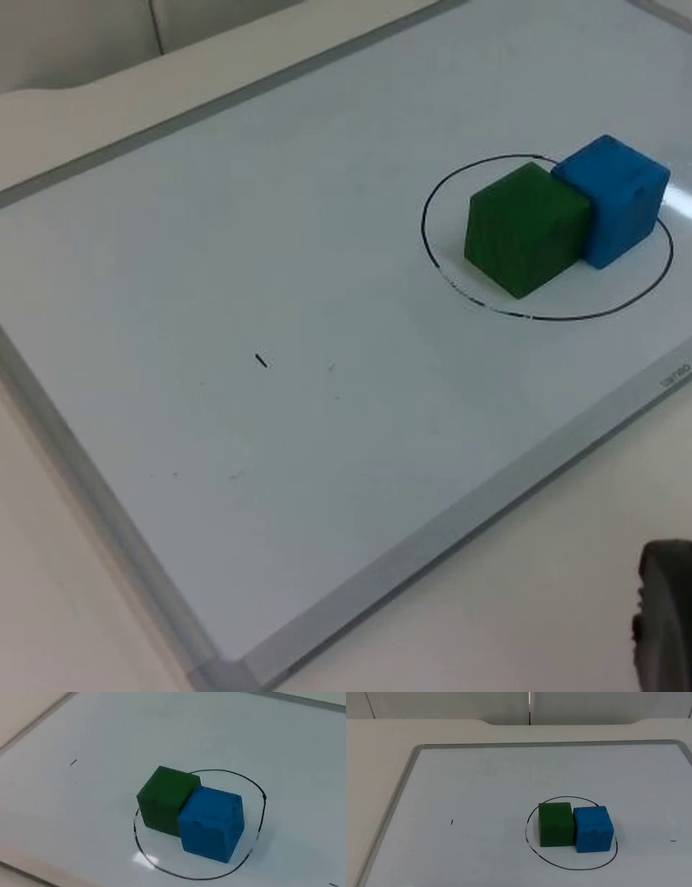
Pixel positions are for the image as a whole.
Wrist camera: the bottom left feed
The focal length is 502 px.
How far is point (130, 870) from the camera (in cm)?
50.2
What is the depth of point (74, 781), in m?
0.610
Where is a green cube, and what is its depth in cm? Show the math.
Position in the image: (168, 795)
Endpoints: (152, 828), (177, 770)
Apparent span = sqrt((177 - 152)**2 + (828 - 770)**2) = 63 px
Physical span ~ 6.6 cm
Distance = focal length * physical span / apparent span = 502 * 6.6 / 63 = 52.6 cm
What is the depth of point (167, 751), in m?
0.641
